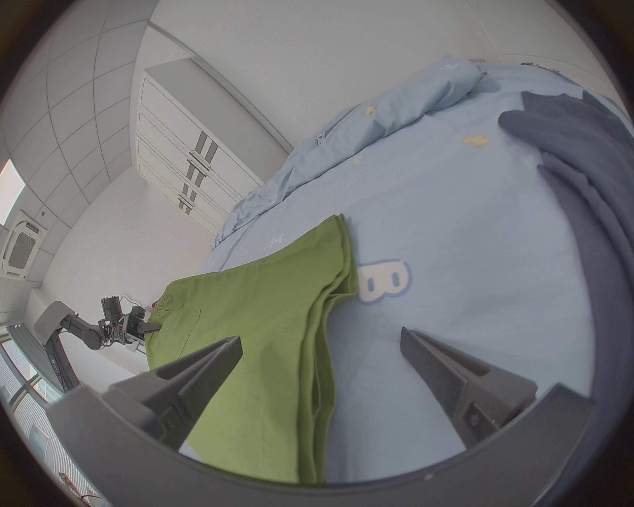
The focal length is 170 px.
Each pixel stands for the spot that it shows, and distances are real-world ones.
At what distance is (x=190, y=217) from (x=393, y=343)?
114.55 inches

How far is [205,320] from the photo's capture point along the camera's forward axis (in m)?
0.237

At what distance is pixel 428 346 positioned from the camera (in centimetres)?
6.2

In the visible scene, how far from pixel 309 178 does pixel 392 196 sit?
1.048ft

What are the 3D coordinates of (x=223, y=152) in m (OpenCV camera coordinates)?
(-0.700, -0.773, 1.081)

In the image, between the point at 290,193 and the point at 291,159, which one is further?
the point at 291,159

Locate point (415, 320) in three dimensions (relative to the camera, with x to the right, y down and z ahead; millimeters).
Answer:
(56, 37, 85)

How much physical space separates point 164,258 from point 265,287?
350.2 centimetres

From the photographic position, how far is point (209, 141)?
40.01 inches

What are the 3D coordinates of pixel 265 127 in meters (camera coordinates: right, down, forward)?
(-0.464, -1.165, 1.313)

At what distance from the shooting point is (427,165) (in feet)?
0.521

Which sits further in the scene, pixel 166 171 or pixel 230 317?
pixel 166 171

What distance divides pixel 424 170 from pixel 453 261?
12.2 centimetres

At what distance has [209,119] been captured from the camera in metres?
0.936

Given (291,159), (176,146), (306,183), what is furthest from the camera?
(176,146)

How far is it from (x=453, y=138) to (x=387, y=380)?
263 millimetres

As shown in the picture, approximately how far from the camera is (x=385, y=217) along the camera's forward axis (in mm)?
156

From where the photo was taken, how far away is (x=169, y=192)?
1734mm

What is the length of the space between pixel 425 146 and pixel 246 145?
1402mm

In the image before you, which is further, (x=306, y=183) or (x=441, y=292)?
(x=306, y=183)

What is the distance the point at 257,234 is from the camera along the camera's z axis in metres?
0.457

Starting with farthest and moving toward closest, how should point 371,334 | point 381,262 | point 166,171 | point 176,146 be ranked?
point 166,171, point 176,146, point 381,262, point 371,334

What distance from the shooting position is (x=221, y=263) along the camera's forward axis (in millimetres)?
561
